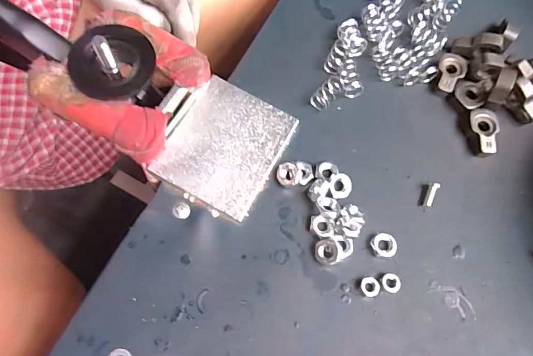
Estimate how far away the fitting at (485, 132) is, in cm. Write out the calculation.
Endpoints: (481, 108), (488, 155)
Physical span ~ 2.9 cm
Span in the image = sqrt((488 - 481)**2 + (155 - 108)**2) = 48 px
Focal length ~ 380 px
Distance = focal length * physical span / span in the image = 380 * 2.9 / 48 = 23.0 cm
